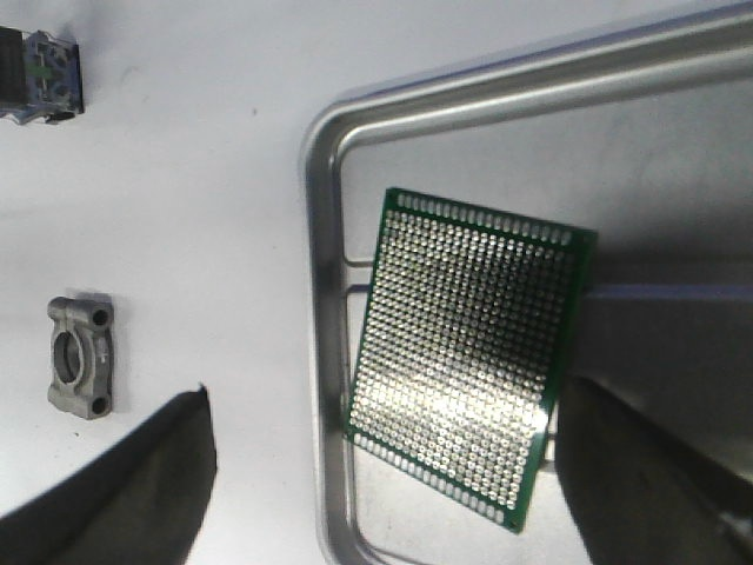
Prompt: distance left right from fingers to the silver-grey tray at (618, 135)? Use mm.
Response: 52 mm right.

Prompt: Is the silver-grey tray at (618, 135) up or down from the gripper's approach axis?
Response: Up.

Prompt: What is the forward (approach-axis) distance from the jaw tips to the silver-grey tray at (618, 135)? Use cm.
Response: 3.6 cm.

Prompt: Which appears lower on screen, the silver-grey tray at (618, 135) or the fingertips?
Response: The fingertips.

